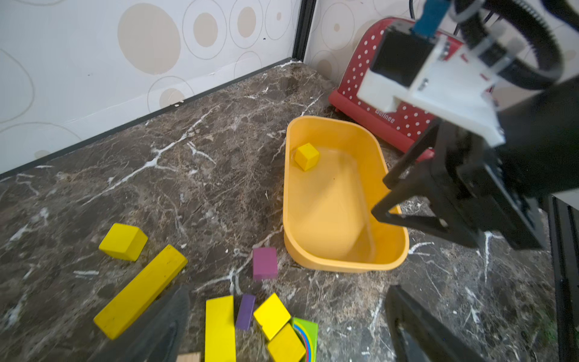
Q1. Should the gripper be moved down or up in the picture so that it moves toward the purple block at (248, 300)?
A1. down

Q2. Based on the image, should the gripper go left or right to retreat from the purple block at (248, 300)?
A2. right

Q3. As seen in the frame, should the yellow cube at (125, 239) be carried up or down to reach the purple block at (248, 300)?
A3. down

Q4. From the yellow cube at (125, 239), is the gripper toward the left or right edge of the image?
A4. right

